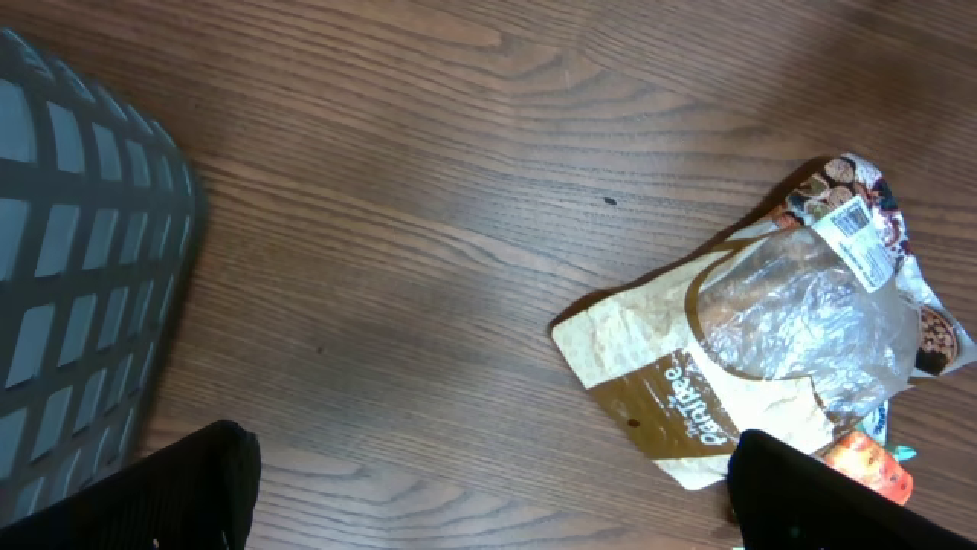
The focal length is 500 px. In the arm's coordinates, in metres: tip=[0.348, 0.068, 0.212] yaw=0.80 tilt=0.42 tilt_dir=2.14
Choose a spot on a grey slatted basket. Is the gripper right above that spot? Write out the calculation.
Grey slatted basket: pixel (103, 207)
Going straight down, the gripper lands at: (454, 311)
Gap right in the image ≈ -0.136 m
Gap up in the image ≈ 0.054 m
Image right, in the arm's axes = (cos(yaw), sin(yaw)) = (cos(0.80), sin(0.80)) = (0.697, 0.717)
Image up, in the arm's axes = (-sin(yaw), cos(yaw)) = (-0.717, 0.697)
Move = gap right × image right + gap up × image up = -0.136 × (0.697, 0.717) + 0.054 × (-0.717, 0.697) = (-0.134, -0.060) m
Goal = tip + move = (0.348, 0.068) + (-0.134, -0.060) = (0.214, 0.008) m
Length of the move = √((-0.134)² + (-0.060)²) = 0.147 m
Lined up (within 0.02 m)? 0.147 ≥ 0.02, so no
